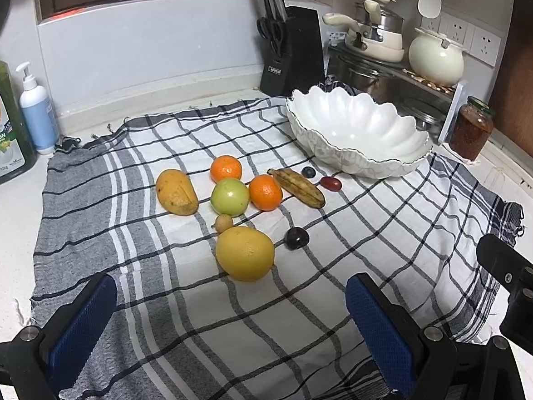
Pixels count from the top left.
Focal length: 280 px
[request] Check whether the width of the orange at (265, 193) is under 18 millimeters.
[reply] no
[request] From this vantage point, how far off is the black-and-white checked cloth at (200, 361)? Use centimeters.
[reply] I'd estimate 22.1 centimeters.
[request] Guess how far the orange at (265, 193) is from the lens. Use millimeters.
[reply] It's about 344 millimeters away.
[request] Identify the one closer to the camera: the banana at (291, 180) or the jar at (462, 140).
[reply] The banana is closest.
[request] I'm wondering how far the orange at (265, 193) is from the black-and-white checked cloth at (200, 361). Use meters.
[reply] I'd say 0.209 meters.
